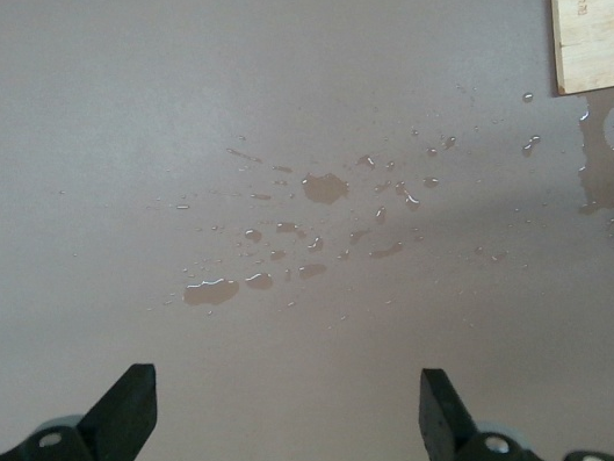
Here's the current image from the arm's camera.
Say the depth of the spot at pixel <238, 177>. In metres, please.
around 0.557 metres

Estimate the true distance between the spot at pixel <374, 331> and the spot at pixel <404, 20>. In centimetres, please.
around 38.8 centimetres

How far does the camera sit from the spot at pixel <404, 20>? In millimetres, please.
around 516 millimetres

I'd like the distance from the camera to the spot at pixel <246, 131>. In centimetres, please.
around 54.6 centimetres

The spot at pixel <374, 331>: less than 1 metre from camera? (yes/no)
yes

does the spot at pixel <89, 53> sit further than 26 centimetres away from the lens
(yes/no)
yes

